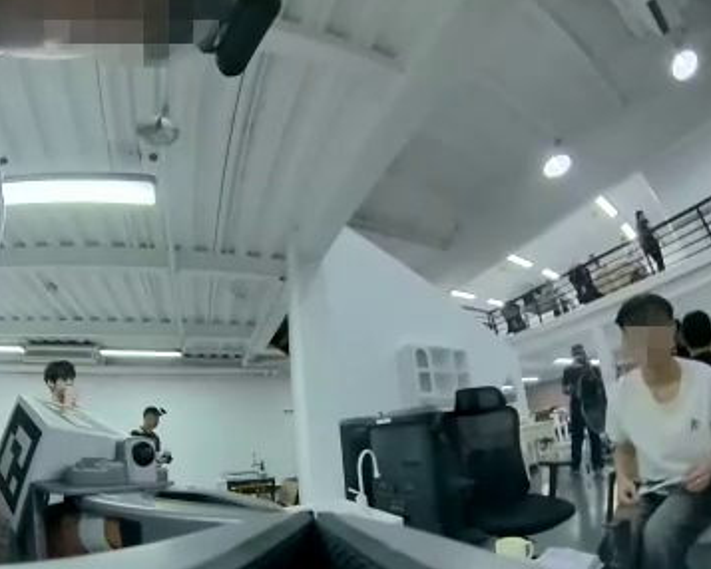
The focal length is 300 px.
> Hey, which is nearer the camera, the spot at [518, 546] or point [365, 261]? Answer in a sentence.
I'd say the spot at [518, 546].
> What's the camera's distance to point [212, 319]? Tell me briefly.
About 3.78 meters.
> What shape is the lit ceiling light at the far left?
It is a long, narrow bar.
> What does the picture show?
It shows a large white indoor space with several people, a black office chair and a railed upper level, seen from a tilted wide-angle camera.
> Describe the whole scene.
This is a bright, high-ceilinged room with white walls and a ribbed ceiling, seen through a wide-angle lens. A person in a white top sits at the right near an empty black office chair, while other people stand in the background and on a railed balcony. At the left, two people are behind some grey and white equipment that includes a panel with a black-and-white pattern.
